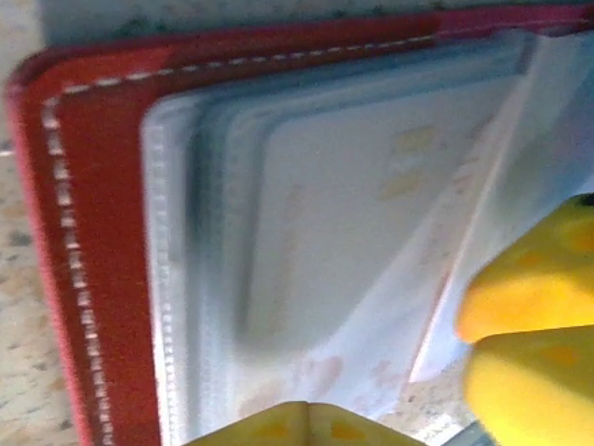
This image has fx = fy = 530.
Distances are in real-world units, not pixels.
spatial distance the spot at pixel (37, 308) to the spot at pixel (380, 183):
0.054 metres
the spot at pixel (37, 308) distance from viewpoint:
0.067 metres
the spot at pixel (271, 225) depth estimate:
0.076 metres
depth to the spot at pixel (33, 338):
0.069 metres
